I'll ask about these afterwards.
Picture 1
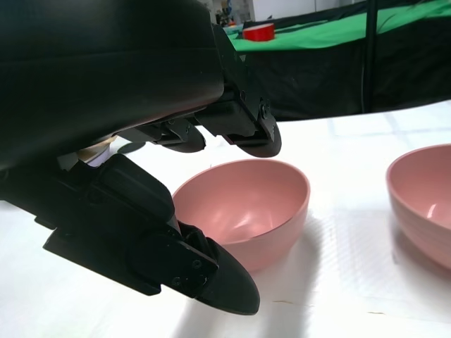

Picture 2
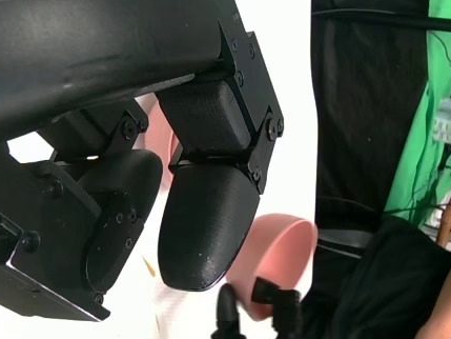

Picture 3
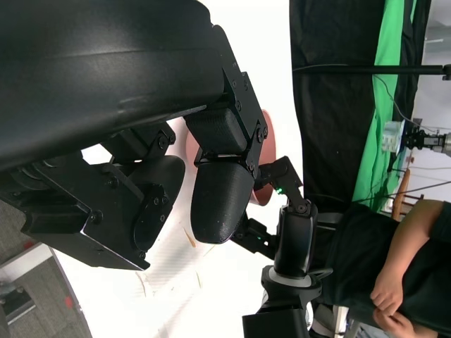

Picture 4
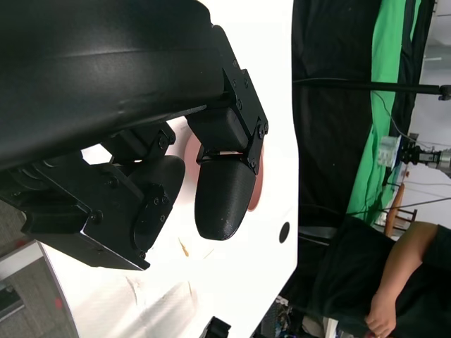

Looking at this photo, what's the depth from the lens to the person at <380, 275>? about 87.4 cm
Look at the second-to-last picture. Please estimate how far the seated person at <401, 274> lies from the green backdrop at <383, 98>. about 53.5 cm
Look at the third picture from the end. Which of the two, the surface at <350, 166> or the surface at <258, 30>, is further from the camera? the surface at <350, 166>
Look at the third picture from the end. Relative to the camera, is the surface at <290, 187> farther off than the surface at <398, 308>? no
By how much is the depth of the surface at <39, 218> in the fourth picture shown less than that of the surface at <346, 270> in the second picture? 91.1 cm
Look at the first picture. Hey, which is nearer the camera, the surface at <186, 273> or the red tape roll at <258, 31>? the surface at <186, 273>
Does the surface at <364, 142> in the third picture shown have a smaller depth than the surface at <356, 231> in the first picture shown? no
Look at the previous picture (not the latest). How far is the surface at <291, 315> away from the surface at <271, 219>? about 42.8 cm
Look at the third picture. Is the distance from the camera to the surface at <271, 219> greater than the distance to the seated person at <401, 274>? no
